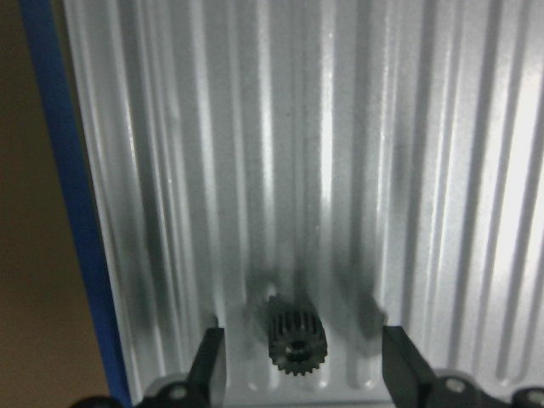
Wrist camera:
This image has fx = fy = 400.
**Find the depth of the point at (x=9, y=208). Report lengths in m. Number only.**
0.141

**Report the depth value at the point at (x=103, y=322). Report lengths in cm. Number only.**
15.6

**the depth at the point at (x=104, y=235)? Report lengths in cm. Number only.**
14.3

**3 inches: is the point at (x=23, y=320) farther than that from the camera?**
Yes

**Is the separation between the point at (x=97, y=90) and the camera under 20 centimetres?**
Yes

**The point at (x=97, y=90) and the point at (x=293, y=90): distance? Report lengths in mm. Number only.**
63

